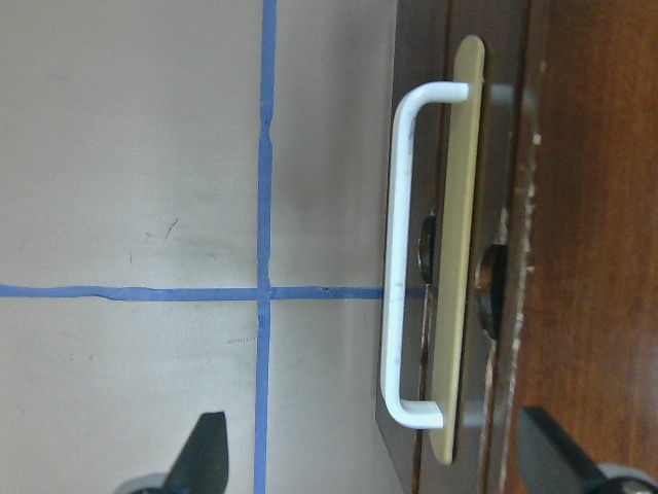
What depth does the camera see pixel 282,147 at (inches)?
Answer: 14.3 inches.
What depth does the camera see pixel 561,130 at (inches)?
Answer: 6.5 inches.
What depth does the camera see pixel 424,179 at (inches)?
Answer: 10.0 inches.
What depth does the camera see pixel 494,134 at (inches)?
Answer: 7.6 inches.
